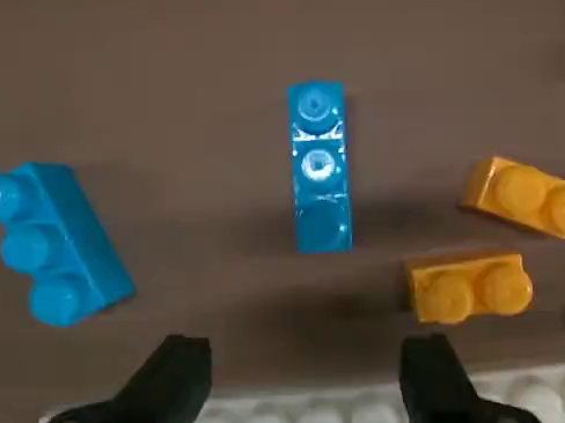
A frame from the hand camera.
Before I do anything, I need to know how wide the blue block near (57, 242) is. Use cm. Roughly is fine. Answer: 6 centimeters
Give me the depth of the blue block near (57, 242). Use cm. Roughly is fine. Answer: 25 centimeters
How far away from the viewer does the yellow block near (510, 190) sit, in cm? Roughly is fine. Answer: 23 centimeters
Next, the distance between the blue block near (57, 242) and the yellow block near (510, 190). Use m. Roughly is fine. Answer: 0.25 meters
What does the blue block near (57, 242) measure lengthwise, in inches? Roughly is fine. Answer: 4 inches
